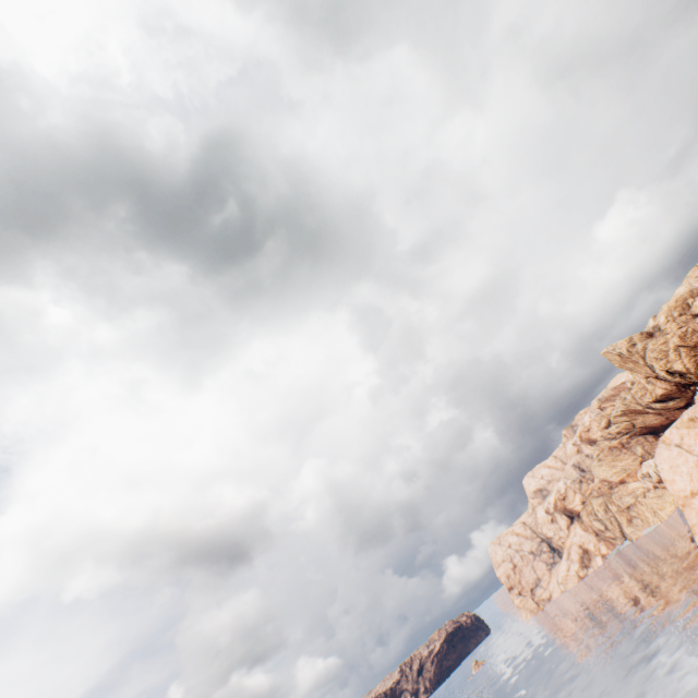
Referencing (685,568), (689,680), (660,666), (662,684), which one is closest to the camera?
(689,680)

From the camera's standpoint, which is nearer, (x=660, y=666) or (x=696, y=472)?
(x=696, y=472)

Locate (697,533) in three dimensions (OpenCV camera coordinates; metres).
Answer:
(38.16, 20.24, 38.22)

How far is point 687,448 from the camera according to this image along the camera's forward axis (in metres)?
39.6

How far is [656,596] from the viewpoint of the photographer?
68.6 m

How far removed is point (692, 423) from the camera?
39.0 metres

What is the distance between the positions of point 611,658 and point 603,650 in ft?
19.2

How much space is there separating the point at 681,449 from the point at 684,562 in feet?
181

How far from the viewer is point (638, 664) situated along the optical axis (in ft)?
173

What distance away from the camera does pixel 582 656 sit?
7031cm

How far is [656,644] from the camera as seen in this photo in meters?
53.9

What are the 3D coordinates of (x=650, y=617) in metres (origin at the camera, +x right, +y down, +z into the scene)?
(54.08, 48.22, 62.59)

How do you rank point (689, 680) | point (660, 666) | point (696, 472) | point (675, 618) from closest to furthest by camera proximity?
point (696, 472) < point (689, 680) < point (660, 666) < point (675, 618)

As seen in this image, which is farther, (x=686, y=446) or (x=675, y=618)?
(x=675, y=618)

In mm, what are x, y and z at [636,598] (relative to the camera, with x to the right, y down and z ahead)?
(61758, 53555, 75000)

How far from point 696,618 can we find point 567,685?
27.7m

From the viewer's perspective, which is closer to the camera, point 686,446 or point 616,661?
point 686,446

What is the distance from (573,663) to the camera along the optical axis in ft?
232

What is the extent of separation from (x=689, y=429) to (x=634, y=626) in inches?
2016

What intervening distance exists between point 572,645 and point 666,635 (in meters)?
35.2

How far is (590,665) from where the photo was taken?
64.1 m

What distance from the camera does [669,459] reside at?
137 feet

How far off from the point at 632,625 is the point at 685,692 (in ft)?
101
